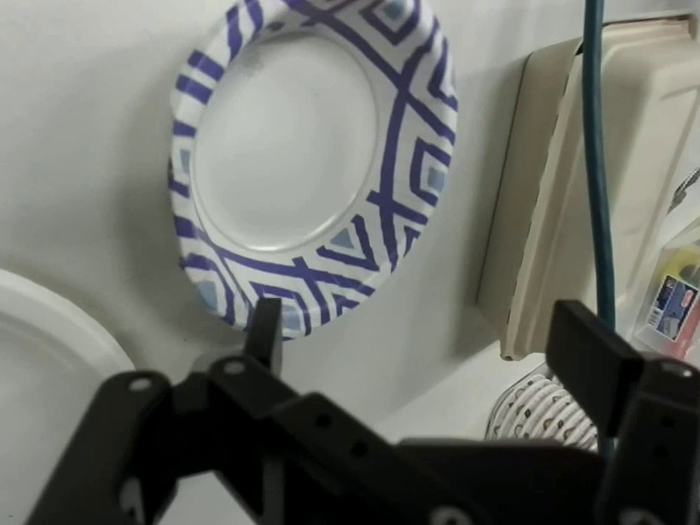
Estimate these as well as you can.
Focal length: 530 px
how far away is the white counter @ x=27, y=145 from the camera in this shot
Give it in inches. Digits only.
6.5

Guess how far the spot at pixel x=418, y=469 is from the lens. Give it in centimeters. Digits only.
7.8

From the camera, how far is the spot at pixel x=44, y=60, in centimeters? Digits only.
16.0

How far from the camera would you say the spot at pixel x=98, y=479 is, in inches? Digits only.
3.2

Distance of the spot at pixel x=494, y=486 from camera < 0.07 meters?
Nope.

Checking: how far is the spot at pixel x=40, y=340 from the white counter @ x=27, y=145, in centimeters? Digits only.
6.6

